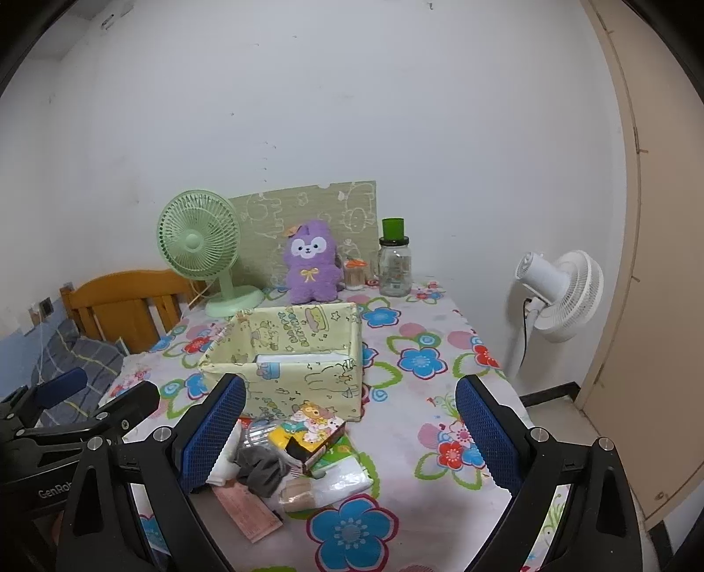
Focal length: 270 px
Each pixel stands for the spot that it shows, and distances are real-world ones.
### I'd like to know the distance between the point at (541,254) and the point at (526,214).
approximately 6.1 inches

### what is distance of the point at (571,310) to the camera
approximately 20.9 inches

### Distance of the point at (382,428) from camera < 6 inches? (yes/no)
no

### What distance separates the point at (571,310) from the point at (367,253)?
approximately 23.5 inches

### Which is nearer in depth, the point at (292,178) or the point at (275,336)?
the point at (275,336)

### How far off is the point at (526,214) from whoever took this picture?
approximately 27.6 inches

### what's the real distance the point at (275,336) to the point at (292,178)
approximately 18.4 inches

### At what distance from the camera does the point at (367,253) appear?
approximately 30.1 inches

